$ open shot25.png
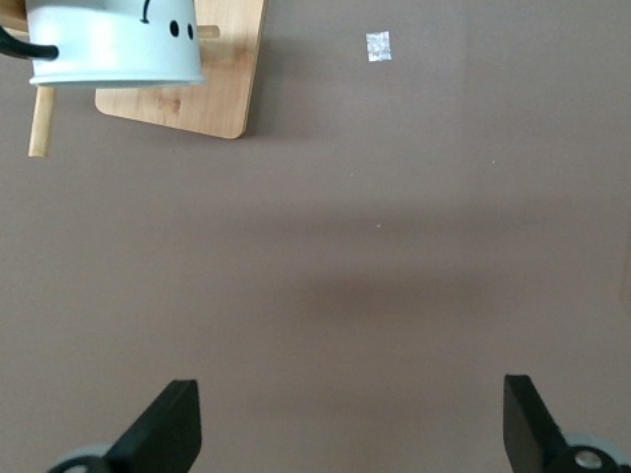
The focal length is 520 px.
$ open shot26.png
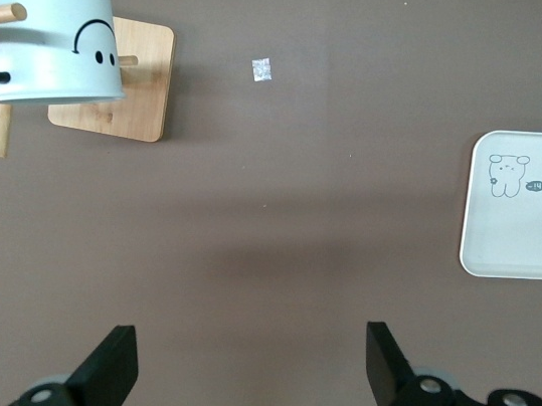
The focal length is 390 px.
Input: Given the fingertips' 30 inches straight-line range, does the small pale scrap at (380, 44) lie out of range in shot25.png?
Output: no
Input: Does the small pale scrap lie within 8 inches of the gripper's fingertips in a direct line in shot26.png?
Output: no
